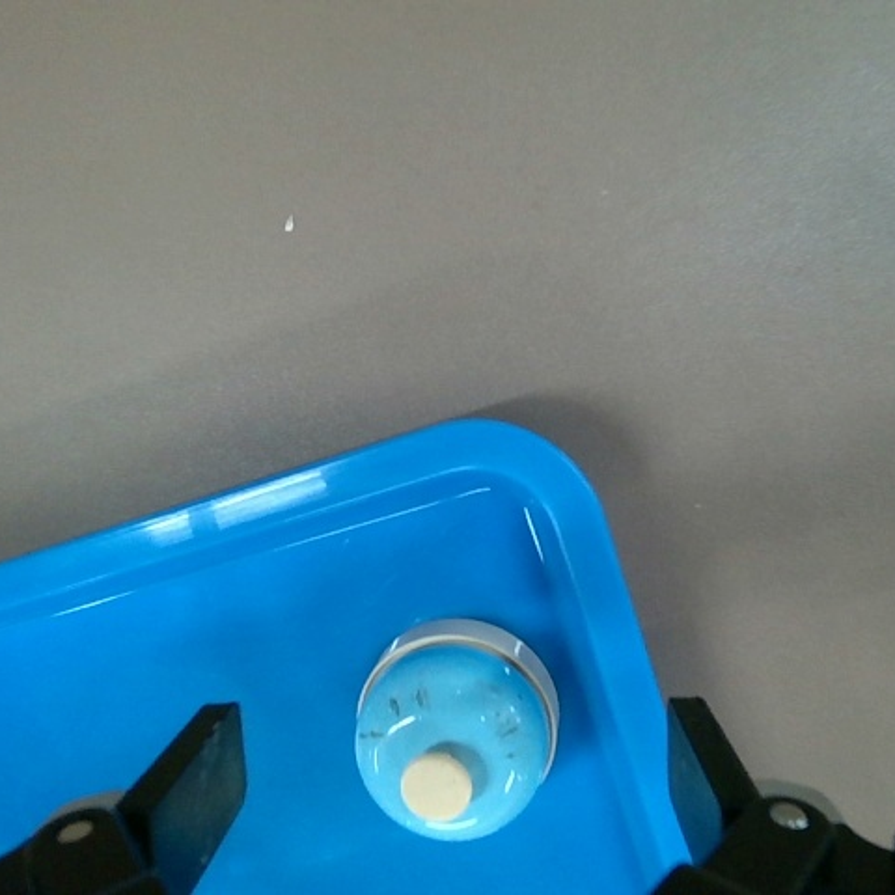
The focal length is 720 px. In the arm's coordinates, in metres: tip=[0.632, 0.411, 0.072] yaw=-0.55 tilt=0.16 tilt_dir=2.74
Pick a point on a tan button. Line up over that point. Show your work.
Tan button: at (437, 784)
Where the gripper would land: (500, 606)
Gap right in the picture ≈ -0.013 m
Gap up in the picture ≈ -0.037 m
Picture right, in the arm's axes = (cos(yaw), sin(yaw)) = (cos(-0.55), sin(-0.55)) = (0.853, -0.523)
Picture up, in the arm's axes = (-sin(yaw), cos(yaw)) = (0.523, 0.853)
Move = gap right × picture right + gap up × picture up = -0.013 × (0.853, -0.523) + (-0.037) × (0.523, 0.853) = (-0.030, -0.025) m
Target = tip + move = (0.632, 0.411) + (-0.030, -0.025) = (0.602, 0.386) m
Distance to move = √((-0.030)² + (-0.025)²) = 0.039 m
Lined up already (within 0.02 m)? 0.039 ≥ 0.02, so no
